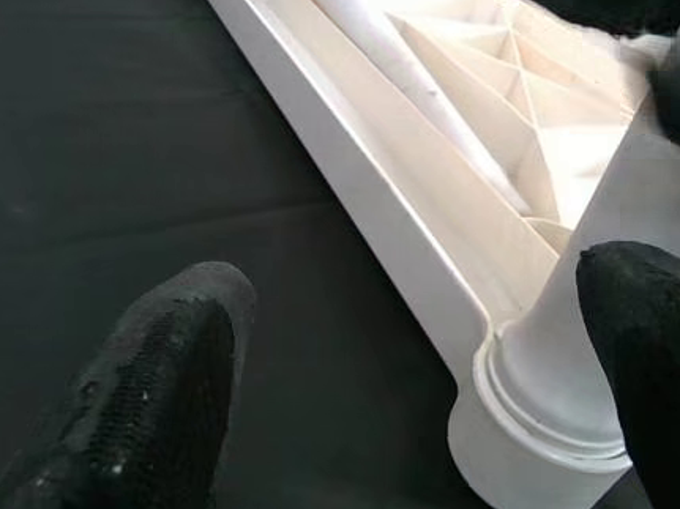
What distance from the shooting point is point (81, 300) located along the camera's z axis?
24.1 cm

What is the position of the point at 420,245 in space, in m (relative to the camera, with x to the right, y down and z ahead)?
(0.029, -0.004, 0.231)

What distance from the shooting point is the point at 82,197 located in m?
0.28

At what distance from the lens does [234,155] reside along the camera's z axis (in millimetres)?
330

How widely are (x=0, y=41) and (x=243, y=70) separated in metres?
0.14

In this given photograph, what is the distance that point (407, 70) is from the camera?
0.35 meters

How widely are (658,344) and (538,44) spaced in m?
0.42

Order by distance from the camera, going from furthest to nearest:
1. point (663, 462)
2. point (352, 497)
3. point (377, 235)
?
point (377, 235) → point (352, 497) → point (663, 462)

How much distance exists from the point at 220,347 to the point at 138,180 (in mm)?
233

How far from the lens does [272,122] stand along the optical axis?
36.1 cm

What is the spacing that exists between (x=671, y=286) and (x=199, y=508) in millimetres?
63

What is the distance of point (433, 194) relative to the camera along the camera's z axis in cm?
29.4

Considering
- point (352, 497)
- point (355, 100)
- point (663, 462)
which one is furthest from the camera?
point (355, 100)

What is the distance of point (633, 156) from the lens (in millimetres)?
136

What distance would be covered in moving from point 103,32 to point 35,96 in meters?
0.10

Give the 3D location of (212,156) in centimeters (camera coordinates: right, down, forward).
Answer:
(-6.4, -5.0, 32.6)

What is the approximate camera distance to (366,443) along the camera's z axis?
8.48 inches

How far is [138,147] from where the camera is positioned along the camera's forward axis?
32.0 centimetres

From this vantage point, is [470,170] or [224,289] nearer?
[224,289]

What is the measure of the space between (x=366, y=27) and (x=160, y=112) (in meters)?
0.13

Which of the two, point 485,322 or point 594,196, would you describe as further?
point 485,322

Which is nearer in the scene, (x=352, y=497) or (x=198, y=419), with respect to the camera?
(x=198, y=419)

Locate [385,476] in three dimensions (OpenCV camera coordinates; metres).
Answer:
(0.015, 0.070, 0.207)
